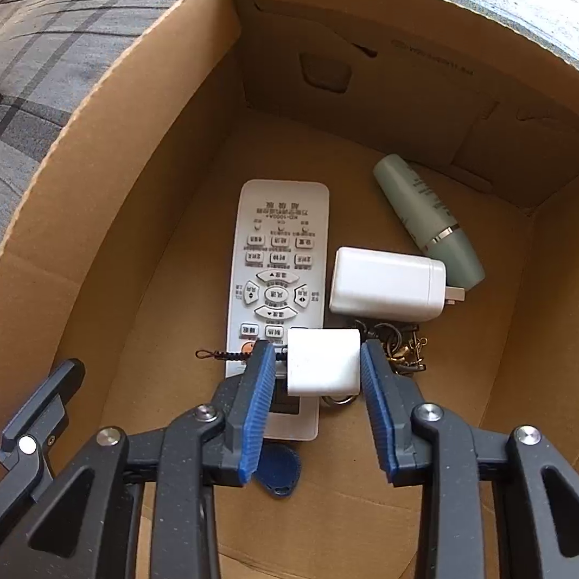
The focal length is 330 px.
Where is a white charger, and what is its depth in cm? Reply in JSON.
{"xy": [371, 282], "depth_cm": 14.0}
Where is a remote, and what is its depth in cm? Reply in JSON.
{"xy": [281, 226], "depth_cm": 16.4}
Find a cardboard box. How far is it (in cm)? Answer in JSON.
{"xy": [275, 69], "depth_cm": 16.8}
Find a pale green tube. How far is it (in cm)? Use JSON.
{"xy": [422, 214], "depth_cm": 17.0}
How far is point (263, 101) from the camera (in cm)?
19.7
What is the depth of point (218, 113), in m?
0.174
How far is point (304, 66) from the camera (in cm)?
16.0
